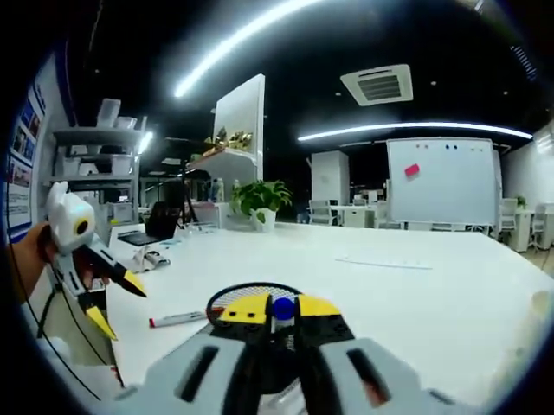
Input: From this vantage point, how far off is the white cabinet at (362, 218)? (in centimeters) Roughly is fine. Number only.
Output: 299
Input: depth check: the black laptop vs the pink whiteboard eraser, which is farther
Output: pink whiteboard eraser
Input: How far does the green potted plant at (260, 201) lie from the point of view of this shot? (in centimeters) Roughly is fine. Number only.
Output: 100
